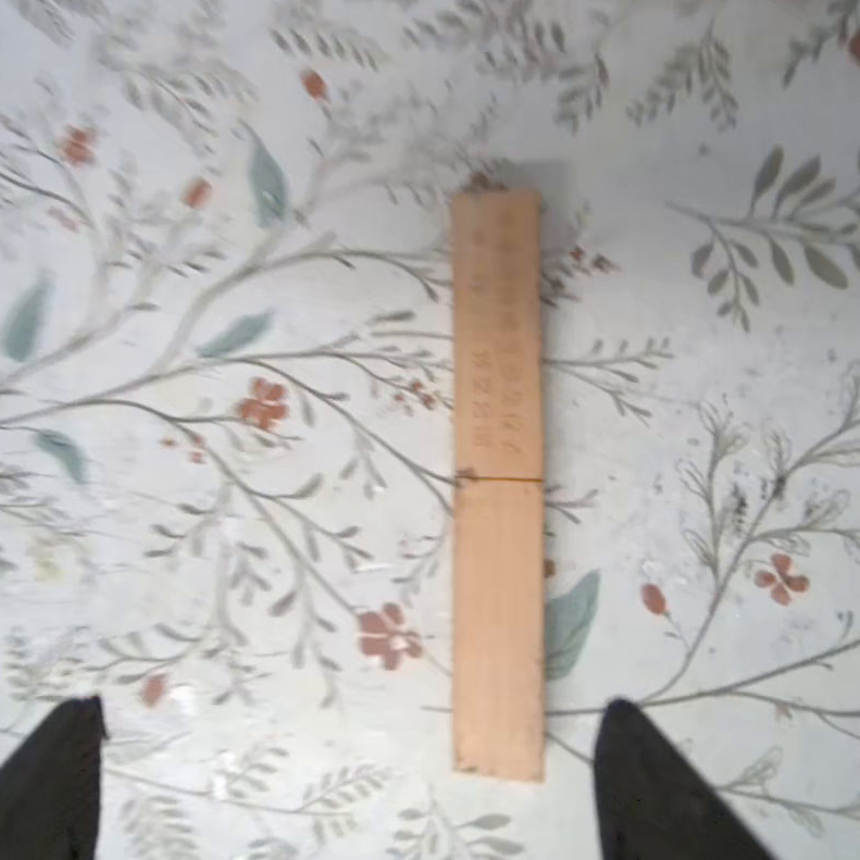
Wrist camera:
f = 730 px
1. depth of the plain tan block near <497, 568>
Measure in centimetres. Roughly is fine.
About 20 centimetres from the camera.
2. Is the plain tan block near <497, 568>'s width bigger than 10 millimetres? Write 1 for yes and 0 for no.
1
